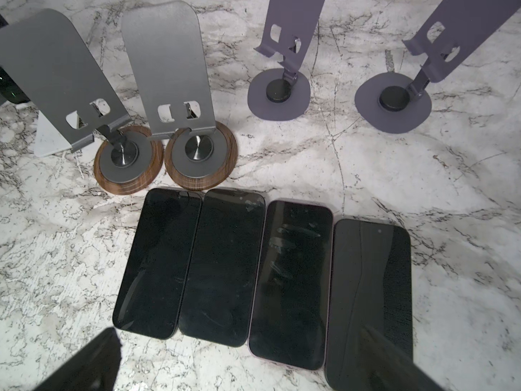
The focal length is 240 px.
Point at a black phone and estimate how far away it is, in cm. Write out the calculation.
Location: (223, 267)
Endpoints: (190, 260), (257, 271)
Apparent size = √((257 - 190)² + (271 - 260)²) = 68 px
Actual size ≈ 7.1 cm
Distance from the camera = focal length × actual size / apparent size = 240 × 7.1 / 68 = 25.1 cm
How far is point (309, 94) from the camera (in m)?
0.315
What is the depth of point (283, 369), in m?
0.221
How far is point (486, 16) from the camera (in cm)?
19.7
